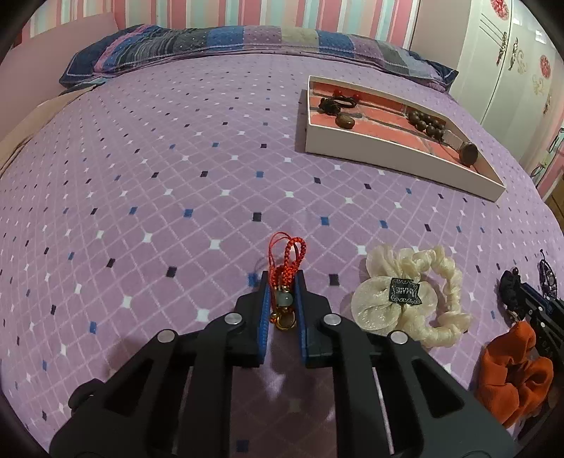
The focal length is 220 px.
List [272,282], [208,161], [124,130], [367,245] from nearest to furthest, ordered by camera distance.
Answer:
[272,282], [367,245], [208,161], [124,130]

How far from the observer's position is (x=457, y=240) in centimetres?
16.9

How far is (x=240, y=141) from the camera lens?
0.230 m

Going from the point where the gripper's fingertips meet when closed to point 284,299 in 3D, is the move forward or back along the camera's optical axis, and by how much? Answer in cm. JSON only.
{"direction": "back", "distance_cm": 1.8}

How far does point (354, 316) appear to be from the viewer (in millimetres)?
110

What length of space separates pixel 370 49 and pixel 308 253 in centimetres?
109.9

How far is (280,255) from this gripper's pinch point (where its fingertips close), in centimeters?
1.9

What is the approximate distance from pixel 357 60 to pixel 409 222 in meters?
0.961

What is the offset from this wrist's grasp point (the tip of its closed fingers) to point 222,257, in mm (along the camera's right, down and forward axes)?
(-38, -14, 7)

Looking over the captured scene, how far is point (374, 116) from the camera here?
0.322 m

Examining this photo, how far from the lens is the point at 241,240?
0.483 feet

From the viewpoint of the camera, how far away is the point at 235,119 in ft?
0.863

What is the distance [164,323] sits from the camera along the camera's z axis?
0.104m

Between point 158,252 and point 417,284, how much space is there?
0.579ft

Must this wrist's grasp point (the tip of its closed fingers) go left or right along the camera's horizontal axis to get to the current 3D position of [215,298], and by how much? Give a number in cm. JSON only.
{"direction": "left", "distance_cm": 3.8}

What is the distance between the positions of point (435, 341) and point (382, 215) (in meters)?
0.119

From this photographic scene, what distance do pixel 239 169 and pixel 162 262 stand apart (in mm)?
111

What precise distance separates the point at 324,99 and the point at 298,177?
0.587 ft

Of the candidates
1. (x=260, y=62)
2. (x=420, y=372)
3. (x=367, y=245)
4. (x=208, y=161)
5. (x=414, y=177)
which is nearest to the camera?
(x=420, y=372)

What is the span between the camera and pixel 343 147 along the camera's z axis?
215mm

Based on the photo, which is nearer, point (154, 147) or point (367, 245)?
point (367, 245)

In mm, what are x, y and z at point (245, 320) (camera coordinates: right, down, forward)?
(-14, 36, 76)

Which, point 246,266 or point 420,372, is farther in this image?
point 246,266

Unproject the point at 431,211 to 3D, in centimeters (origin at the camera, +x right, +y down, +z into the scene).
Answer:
(15.8, -1.4, 19.1)

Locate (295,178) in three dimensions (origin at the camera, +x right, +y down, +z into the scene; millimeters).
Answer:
(13, -43, 197)

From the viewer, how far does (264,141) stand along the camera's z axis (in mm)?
232

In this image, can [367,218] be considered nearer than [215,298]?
No
